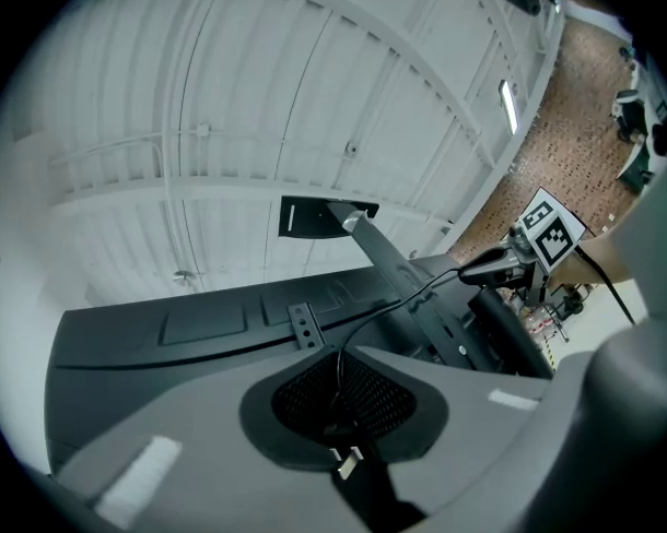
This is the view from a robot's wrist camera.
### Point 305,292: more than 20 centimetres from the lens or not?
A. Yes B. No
A

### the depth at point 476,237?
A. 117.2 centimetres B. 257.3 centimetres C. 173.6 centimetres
B

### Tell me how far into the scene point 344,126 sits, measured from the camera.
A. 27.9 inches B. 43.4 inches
B

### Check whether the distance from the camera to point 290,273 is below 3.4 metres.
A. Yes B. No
A

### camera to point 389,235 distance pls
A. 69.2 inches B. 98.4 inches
B

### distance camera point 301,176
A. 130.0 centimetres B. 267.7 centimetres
A

